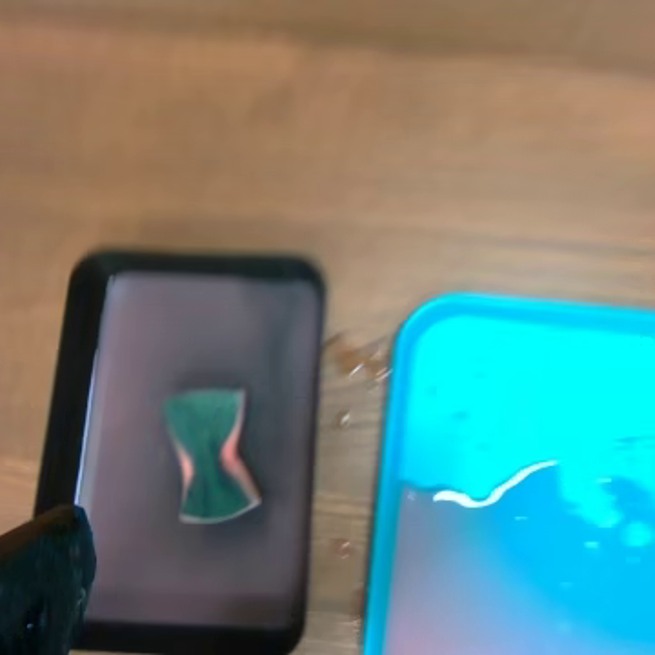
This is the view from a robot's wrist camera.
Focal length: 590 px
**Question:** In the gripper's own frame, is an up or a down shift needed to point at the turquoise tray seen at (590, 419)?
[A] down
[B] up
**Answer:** A

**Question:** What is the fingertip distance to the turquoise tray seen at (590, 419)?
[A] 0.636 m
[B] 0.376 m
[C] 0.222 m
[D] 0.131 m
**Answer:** B

